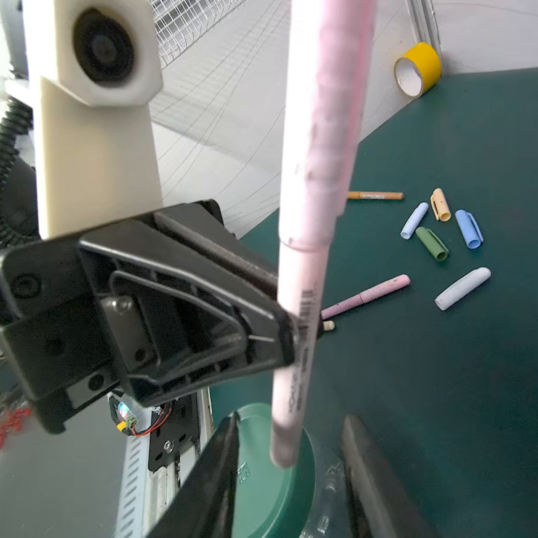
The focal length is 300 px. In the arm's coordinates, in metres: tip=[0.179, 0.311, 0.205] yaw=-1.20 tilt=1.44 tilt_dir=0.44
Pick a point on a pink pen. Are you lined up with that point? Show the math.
Pink pen: at (304, 297)
Going straight down, the gripper lands at: (287, 431)
Error right in the image ≈ 0.024 m
Error up in the image ≈ 0.010 m
Image right, in the arm's axes = (cos(yaw), sin(yaw)) = (cos(-1.20), sin(-1.20)) = (0.362, -0.932)
Image up, in the arm's axes = (-sin(yaw), cos(yaw)) = (0.932, 0.362)
Move = error right * image right + error up * image up = 0.024 * (0.362, -0.932) + 0.010 * (0.932, 0.362) = (0.018, -0.019) m
Goal = tip + move = (0.179, 0.311) + (0.018, -0.019) = (0.197, 0.292) m
Distance to move = sqrt(0.018^2 + (-0.019)^2) = 0.026 m
Lined up (within 0.02 m)? 0.026 >= 0.02, so no
